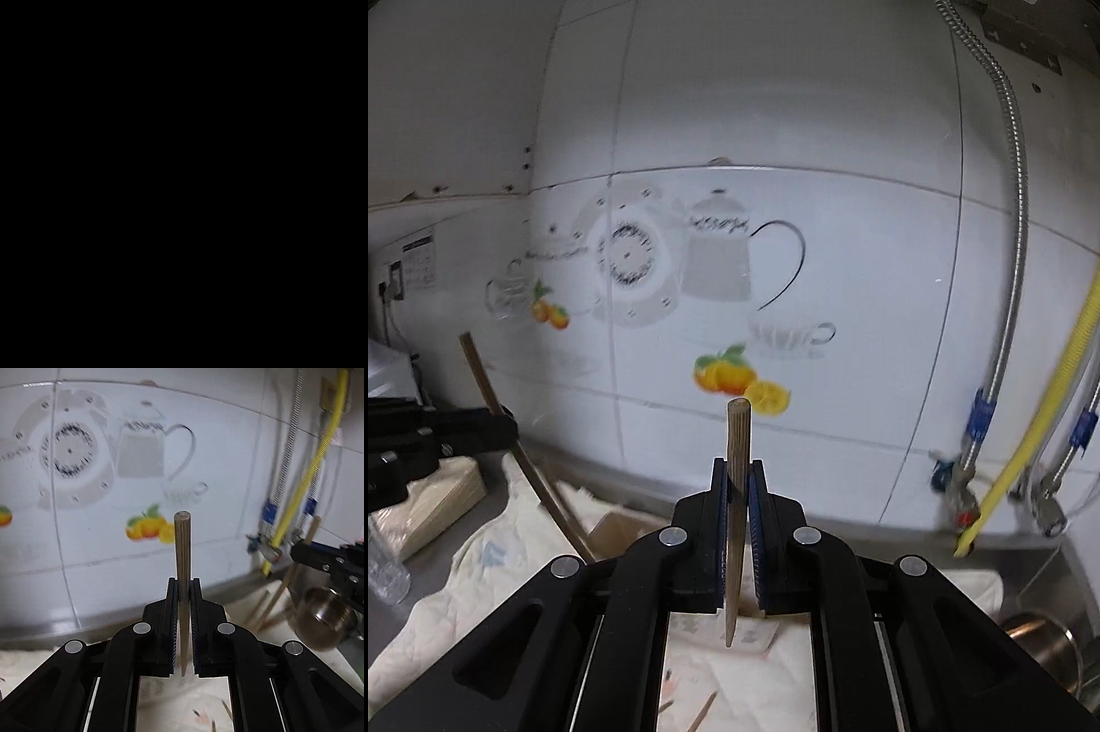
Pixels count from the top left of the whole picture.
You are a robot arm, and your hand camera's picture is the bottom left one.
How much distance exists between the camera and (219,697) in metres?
0.348

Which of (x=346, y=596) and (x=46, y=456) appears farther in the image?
(x=46, y=456)

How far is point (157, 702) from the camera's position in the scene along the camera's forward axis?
324mm

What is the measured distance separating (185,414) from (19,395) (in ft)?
0.731

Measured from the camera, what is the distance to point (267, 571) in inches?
21.25

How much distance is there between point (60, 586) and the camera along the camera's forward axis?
0.301 m

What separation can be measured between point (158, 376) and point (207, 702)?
0.527 meters

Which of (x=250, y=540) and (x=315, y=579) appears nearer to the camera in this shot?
(x=250, y=540)

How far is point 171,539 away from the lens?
0.362m

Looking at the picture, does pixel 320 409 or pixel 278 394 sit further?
pixel 320 409

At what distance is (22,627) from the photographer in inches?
11.52

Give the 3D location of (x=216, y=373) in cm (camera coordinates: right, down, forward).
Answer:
(5.1, -26.0, 24.7)

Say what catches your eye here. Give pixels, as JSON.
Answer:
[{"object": "wooden chopstick", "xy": [183, 570]}]

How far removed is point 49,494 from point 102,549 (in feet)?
0.366

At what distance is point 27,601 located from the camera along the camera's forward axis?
0.282m

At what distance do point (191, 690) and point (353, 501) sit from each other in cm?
59.9

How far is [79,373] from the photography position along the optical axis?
0.566 feet

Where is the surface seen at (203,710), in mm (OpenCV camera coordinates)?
(37, 295, 323)
